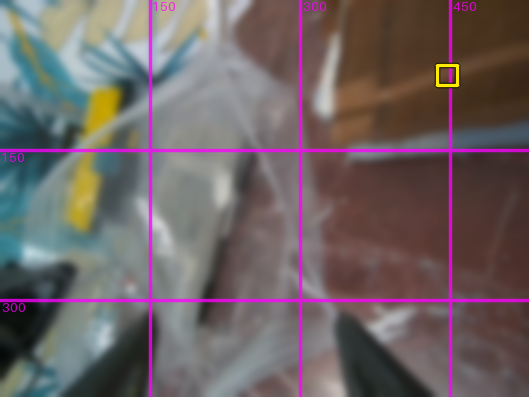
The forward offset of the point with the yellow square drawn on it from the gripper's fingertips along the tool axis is 105 mm.
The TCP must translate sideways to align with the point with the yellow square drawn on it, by 135 mm right.
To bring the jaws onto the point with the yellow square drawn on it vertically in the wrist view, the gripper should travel 88 mm up.
